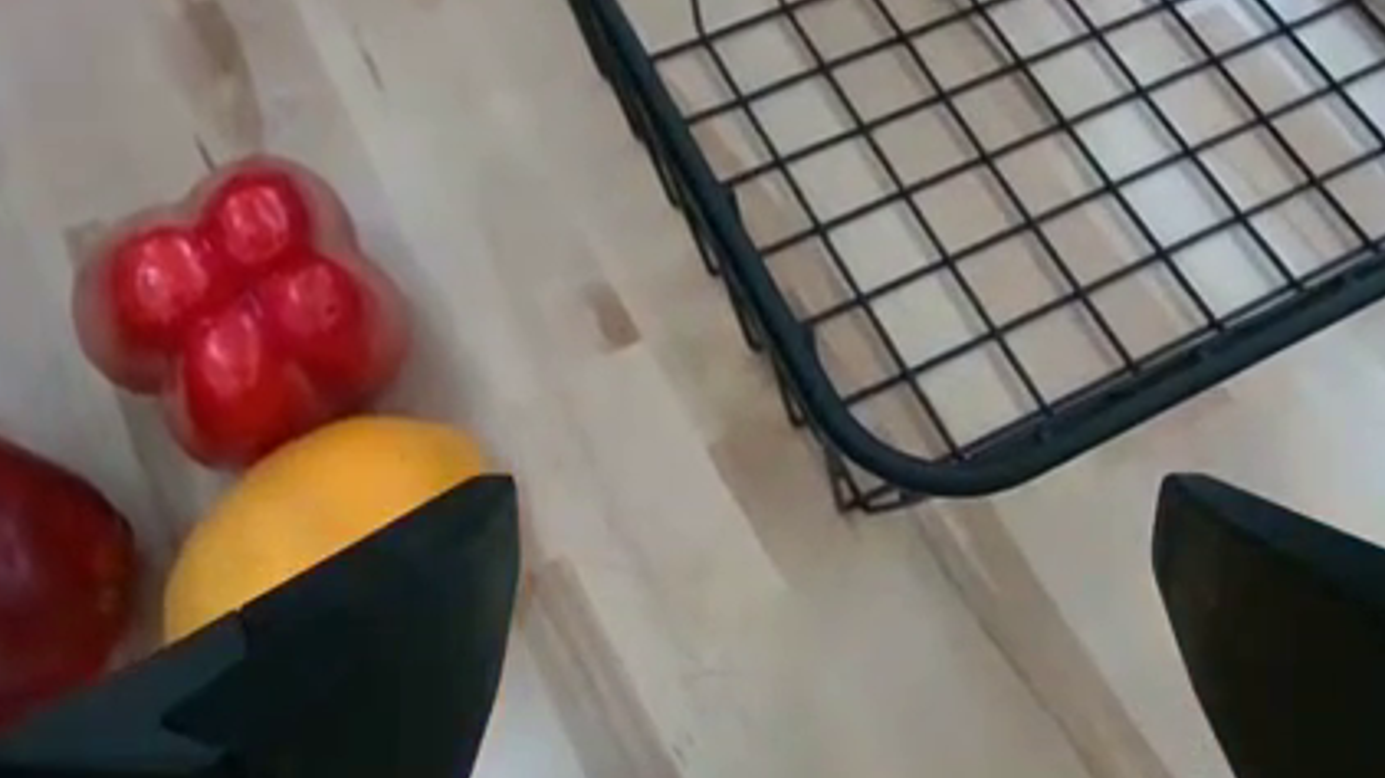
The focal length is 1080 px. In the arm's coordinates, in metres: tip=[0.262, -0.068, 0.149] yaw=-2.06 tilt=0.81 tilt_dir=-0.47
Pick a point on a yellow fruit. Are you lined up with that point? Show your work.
Yellow fruit: pixel (369, 467)
Where the gripper would land if lowered straight down: (818, 723)
Error right in the image ≈ -0.096 m
Error up in the image ≈ 0.045 m
Image right, in the arm's axes = (cos(yaw), sin(yaw)) = (cos(-2.06), sin(-2.06)) = (-0.470, -0.883)
Image up, in the arm's axes = (-sin(yaw), cos(yaw)) = (0.883, -0.470)
Move = error right * image right + error up * image up = -0.096 * (-0.470, -0.883) + 0.045 * (0.883, -0.470) = (0.085, 0.064) m
New position = tip + move = (0.262, -0.068) + (0.085, 0.064) = (0.347, -0.004) m
Length of the move = sqrt(0.085^2 + 0.064^2) = 0.106 m
Lined up (within 0.02 m)? 0.106 >= 0.02, so no
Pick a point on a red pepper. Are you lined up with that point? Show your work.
Red pepper: pixel (237, 310)
Where the gripper would land if lowered straight down: (818, 723)
Error right in the image ≈ -0.120 m
Error up in the image ≈ 0.072 m
Image right, in the arm's axes = (cos(yaw), sin(yaw)) = (cos(-2.06), sin(-2.06)) = (-0.470, -0.883)
Image up, in the arm's axes = (-sin(yaw), cos(yaw)) = (0.883, -0.470)
Move = error right * image right + error up * image up = -0.120 * (-0.470, -0.883) + 0.072 * (0.883, -0.470) = (0.120, 0.072) m
New position = tip + move = (0.262, -0.068) + (0.120, 0.072) = (0.382, 0.004) m
Length of the move = sqrt(0.120^2 + 0.072^2) = 0.140 m
Lined up (within 0.02 m)? 0.140 >= 0.02, so no
